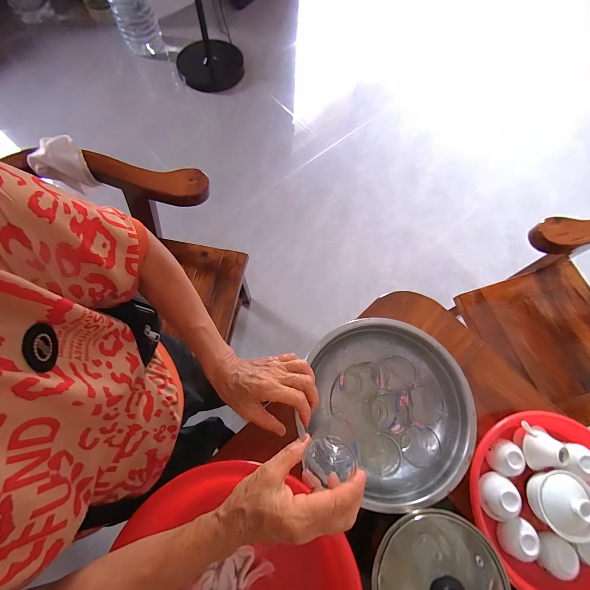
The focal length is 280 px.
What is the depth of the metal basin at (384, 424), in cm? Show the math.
Edge pixels: (391, 319), (391, 514)
Actual size ≈ 31.0 cm
Size in the image = 514 − 319 = 195 px
Depth = focal length × actual size / size in the image = 280 × 31.0 / 195 = 44.5 cm
